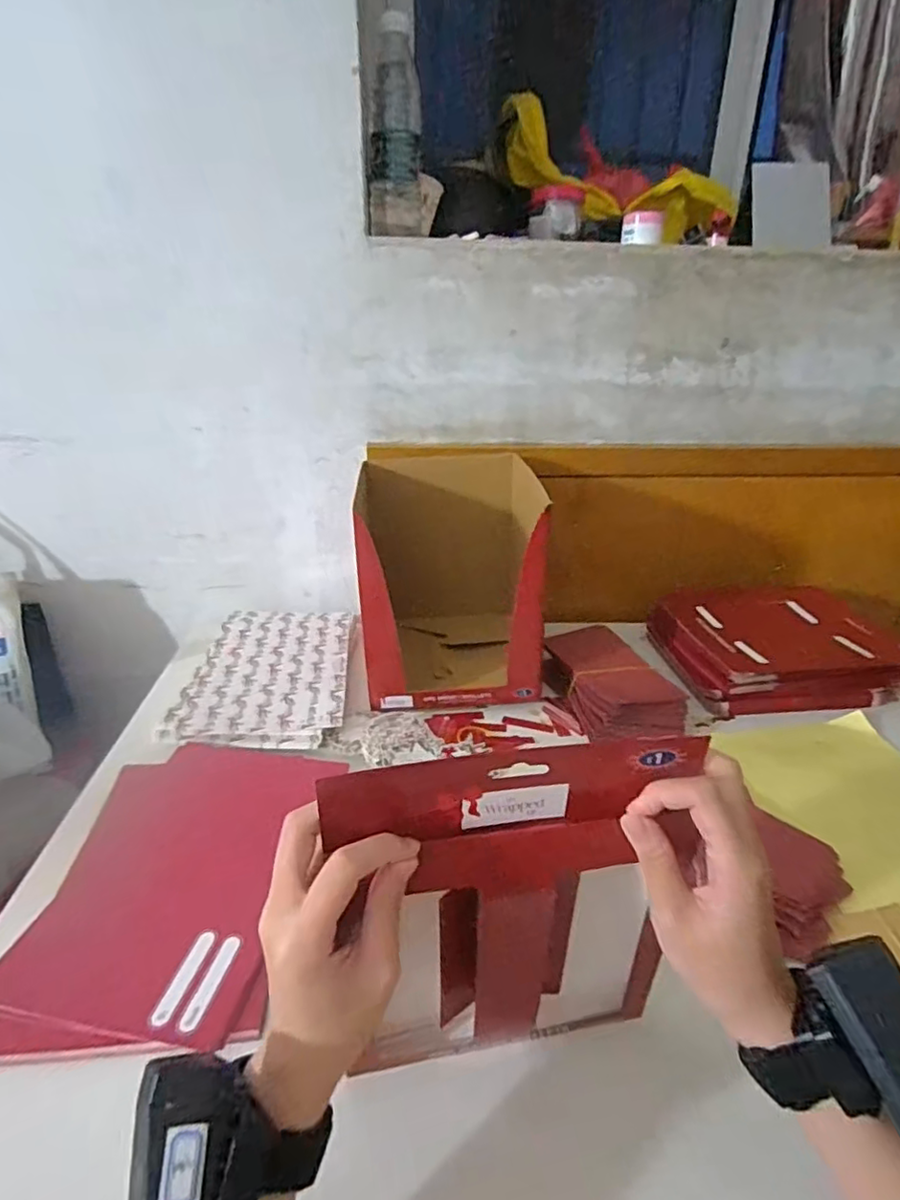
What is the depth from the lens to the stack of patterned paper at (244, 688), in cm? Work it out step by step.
Edge pixels: (161, 720), (344, 719)
Real size across the line of sight ≈ 22.7 cm
Size in the image = √((344 − 161)² + (720 − 719)²) = 183 px
Focal length ≈ 600 px
Depth = focal length × real size ÷ size in the image = 600 × 22.7 ÷ 183 = 74.4 cm
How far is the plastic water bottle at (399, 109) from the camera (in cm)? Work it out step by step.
Edge pixels: (391, 8), (396, 236)
Real size across the line of sight ≈ 28.1 cm
Size in the image = √((396 − 391)² + (236 − 8)²) = 228 px
Depth = focal length × real size ÷ size in the image = 600 × 28.1 ÷ 228 = 73.9 cm
